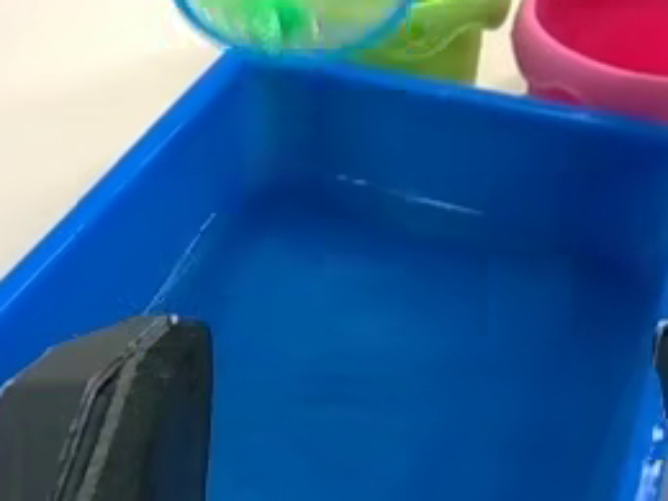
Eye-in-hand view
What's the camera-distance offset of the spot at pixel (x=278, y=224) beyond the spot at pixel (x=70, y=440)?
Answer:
33.7cm
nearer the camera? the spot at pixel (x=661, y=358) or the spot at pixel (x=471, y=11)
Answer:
the spot at pixel (x=661, y=358)
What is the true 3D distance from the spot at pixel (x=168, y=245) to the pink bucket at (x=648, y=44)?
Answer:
20.4cm
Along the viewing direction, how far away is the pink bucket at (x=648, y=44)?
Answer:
40.0cm
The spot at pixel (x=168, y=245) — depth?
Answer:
35.9cm
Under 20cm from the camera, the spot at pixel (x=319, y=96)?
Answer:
no
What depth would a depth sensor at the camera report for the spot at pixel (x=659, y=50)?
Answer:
39.9cm
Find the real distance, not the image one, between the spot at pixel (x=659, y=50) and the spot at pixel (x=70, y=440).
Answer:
37.4cm
